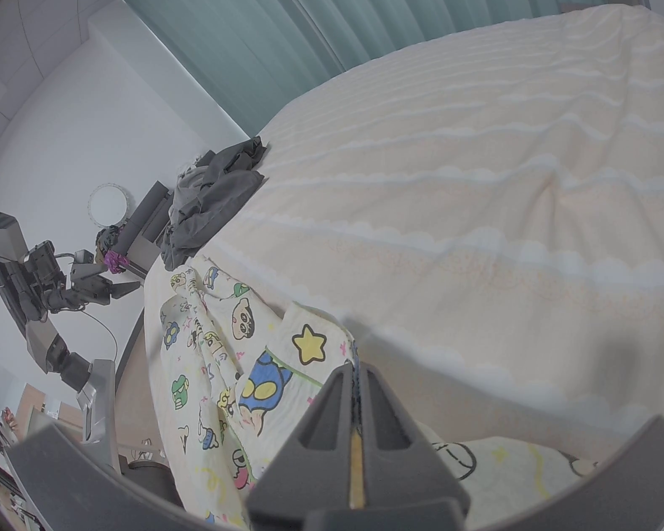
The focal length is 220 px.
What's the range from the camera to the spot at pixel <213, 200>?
about 20.3 inches
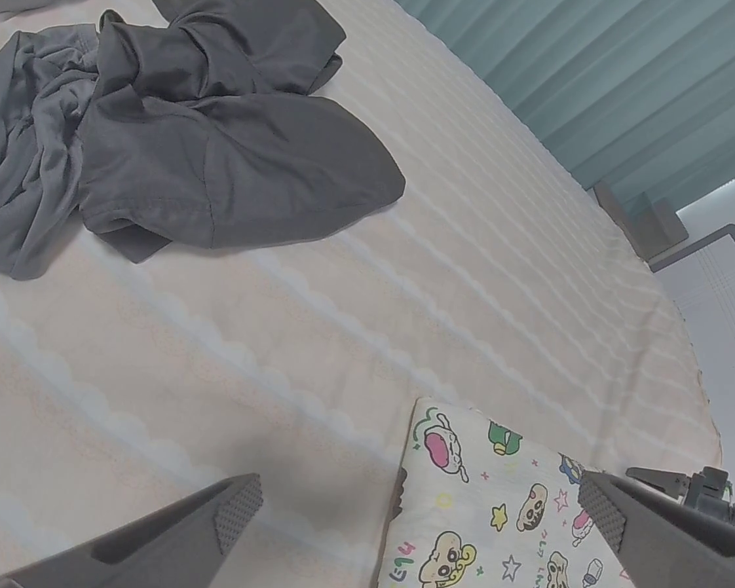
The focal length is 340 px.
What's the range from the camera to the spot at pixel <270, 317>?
about 9.8 inches
